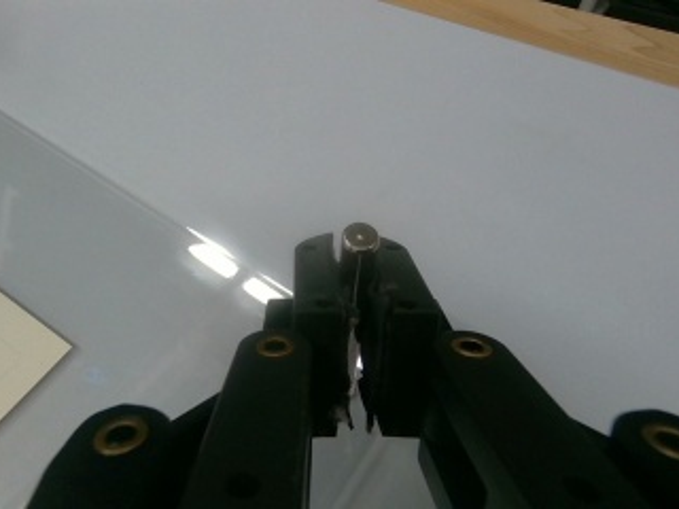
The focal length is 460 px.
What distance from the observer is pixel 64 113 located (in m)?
0.207

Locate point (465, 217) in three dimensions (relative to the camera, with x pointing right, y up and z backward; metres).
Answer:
(0.045, 0.013, -0.170)

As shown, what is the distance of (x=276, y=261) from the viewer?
0.158 metres

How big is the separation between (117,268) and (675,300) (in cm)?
18.2

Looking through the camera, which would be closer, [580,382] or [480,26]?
[580,382]

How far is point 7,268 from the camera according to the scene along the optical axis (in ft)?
0.509

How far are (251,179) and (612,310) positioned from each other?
0.433 feet

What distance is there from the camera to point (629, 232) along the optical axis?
16.7 cm

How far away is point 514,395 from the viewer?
6.5cm

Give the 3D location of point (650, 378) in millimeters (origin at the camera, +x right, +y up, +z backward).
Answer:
(87, -35, -137)

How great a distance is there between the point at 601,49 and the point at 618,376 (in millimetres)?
209

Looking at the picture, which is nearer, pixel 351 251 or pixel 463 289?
pixel 351 251

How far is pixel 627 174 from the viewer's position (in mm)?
183

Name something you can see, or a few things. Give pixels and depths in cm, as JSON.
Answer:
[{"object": "small metal stud", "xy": [359, 236], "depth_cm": 9.6}]

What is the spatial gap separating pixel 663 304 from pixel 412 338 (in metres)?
0.113

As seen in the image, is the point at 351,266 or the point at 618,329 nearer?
the point at 351,266

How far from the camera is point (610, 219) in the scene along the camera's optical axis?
170mm

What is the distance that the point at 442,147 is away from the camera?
19.2 centimetres
